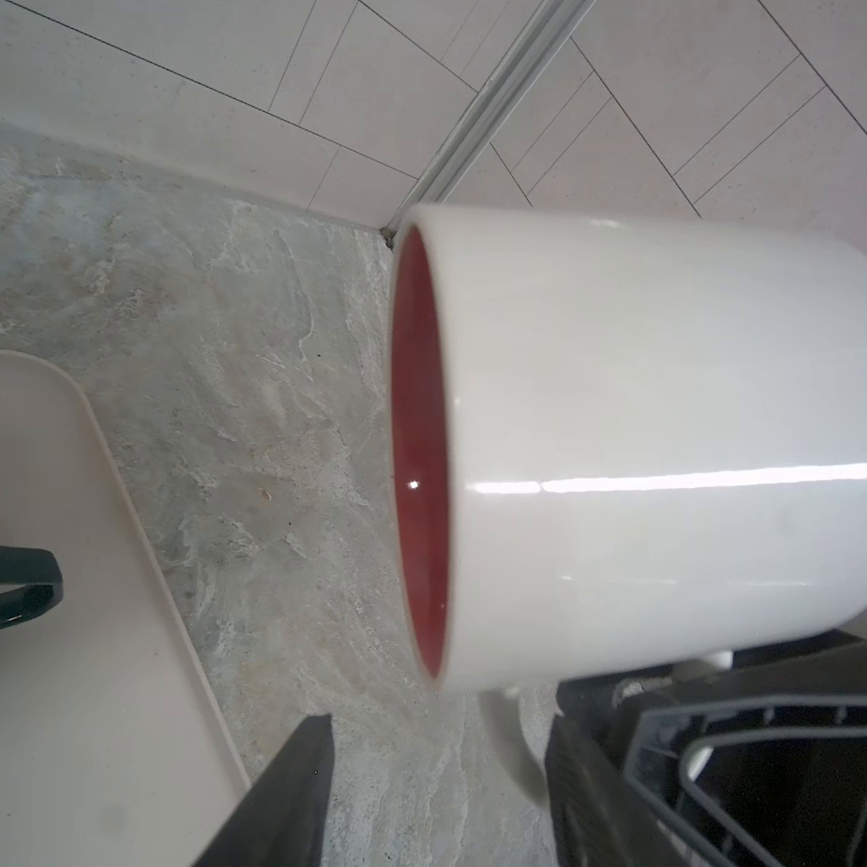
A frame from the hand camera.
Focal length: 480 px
In this wrist photo, which way must the white mug at <668, 438> be shifted sideways to sit at the horizontal centre? left
down or up in the image to keep the gripper away from the white mug at <668, 438>? down
